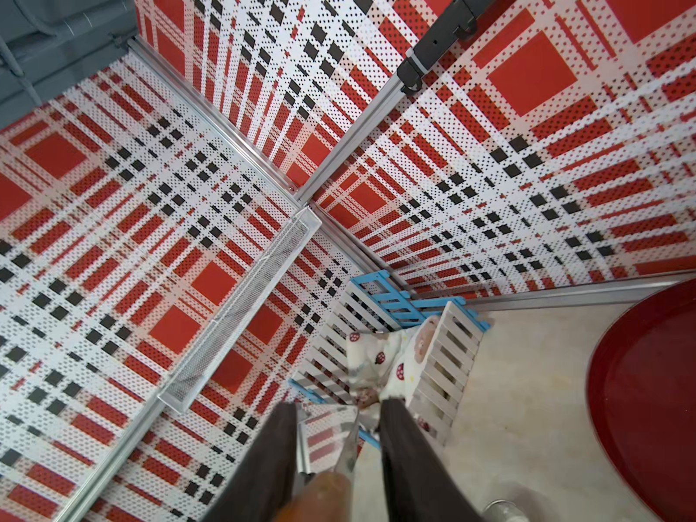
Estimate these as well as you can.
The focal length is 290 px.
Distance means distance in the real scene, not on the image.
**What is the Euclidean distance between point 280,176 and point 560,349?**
65.6 cm

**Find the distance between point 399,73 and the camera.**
38.0 cm

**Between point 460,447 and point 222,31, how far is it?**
79.4 cm

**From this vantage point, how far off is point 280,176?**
73.2 cm

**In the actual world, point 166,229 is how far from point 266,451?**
65.8 cm

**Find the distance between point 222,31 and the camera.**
51.2 cm

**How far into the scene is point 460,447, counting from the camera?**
50.2 cm

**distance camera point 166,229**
60.6 cm

